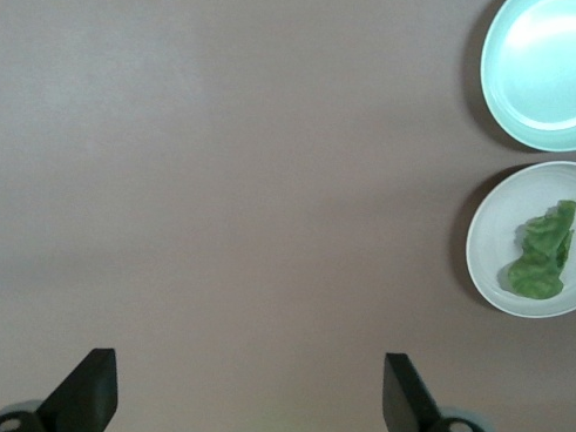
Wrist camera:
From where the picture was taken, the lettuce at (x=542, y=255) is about 53.8 centimeters away.
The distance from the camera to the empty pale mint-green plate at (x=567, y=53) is 50.2 centimeters.
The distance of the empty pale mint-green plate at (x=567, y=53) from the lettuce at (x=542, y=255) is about 23.0 centimeters.
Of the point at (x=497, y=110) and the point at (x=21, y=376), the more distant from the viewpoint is the point at (x=21, y=376).
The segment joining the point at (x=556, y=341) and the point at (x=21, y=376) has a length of 72.2 centimeters.
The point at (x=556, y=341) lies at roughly 61.1 centimeters from the camera.
